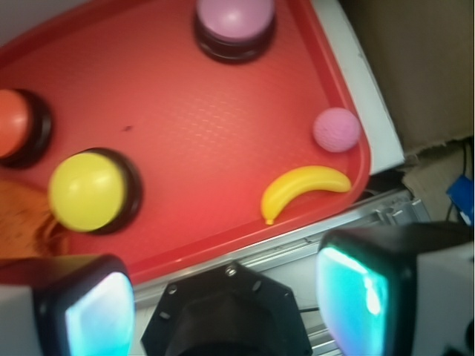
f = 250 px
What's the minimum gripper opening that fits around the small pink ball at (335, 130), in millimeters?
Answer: roughly 43 millimeters
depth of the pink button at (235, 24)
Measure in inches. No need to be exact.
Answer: roughly 9 inches
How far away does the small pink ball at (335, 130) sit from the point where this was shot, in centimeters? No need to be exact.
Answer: roughly 22 centimeters
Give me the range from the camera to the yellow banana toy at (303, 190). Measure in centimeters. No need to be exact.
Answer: roughly 23 centimeters
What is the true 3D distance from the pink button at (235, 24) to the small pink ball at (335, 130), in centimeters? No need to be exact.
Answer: roughly 13 centimeters
